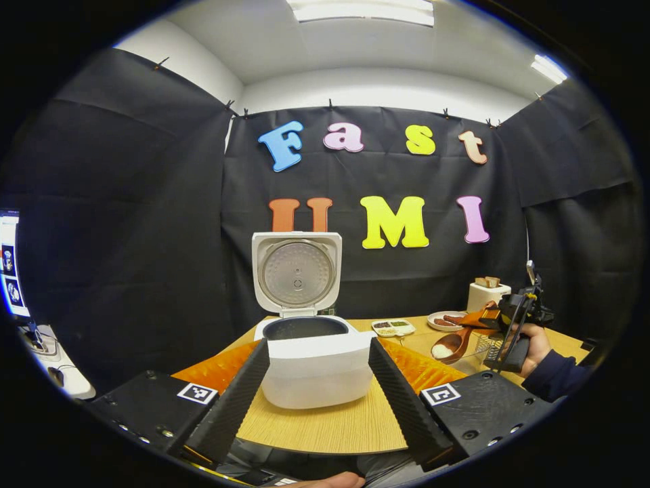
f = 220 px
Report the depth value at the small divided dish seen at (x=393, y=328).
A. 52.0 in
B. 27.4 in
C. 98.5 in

B. 27.4 in

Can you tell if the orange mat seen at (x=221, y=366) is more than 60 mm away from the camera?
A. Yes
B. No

A. Yes

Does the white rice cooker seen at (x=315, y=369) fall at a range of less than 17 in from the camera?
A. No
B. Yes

B. Yes

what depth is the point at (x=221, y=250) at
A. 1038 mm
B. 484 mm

A. 1038 mm

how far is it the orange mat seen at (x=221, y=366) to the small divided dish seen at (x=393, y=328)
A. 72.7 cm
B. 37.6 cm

A. 72.7 cm

